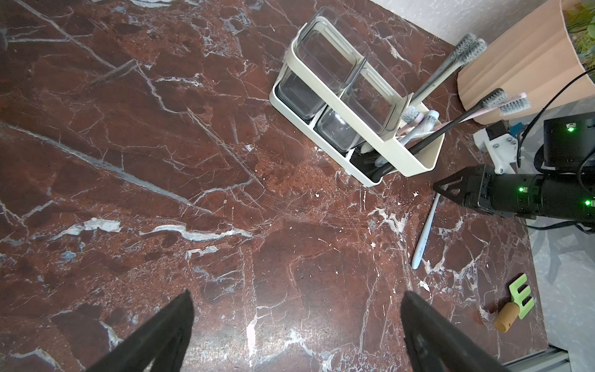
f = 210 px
[request] Find the depth of the point at [350, 285].
1) 32.4 cm
2) 11.8 cm
3) 19.6 cm
[reply] 1
[request] Find the depth of the point at [269, 33].
1) 8.6 cm
2) 17.2 cm
3) 34.4 cm
[reply] 3
[request] Find the depth of the point at [244, 334].
1) 51.9 cm
2) 25.8 cm
[reply] 2
[request] Find the depth of the point at [115, 227].
1) 5.7 cm
2) 11.4 cm
3) 22.7 cm
4) 45.4 cm
[reply] 3
[request] Find the depth of the point at [379, 172].
1) 34.0 cm
2) 137.5 cm
3) 16.9 cm
4) 68.4 cm
[reply] 1
[request] Find the depth of the point at [67, 104].
1) 37.1 cm
2) 14.1 cm
3) 22.8 cm
[reply] 3
